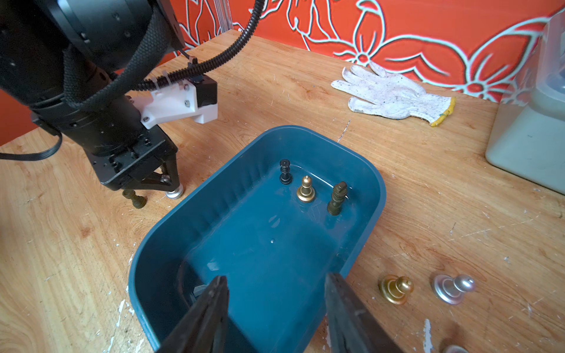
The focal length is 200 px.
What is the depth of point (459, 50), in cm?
38.3
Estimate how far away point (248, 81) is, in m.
0.486
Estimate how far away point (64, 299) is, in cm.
22.9
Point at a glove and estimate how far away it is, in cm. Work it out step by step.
Position in the image: (399, 98)
Opposite edges: (343, 78), (442, 121)
Apparent span = sqrt((442 - 343)^2 + (121 - 78)^2) = 108 px
Actual span ≈ 20.5 cm
Depth = focal length * actual span / apparent span = 200 * 20.5 / 108 = 38.0 cm
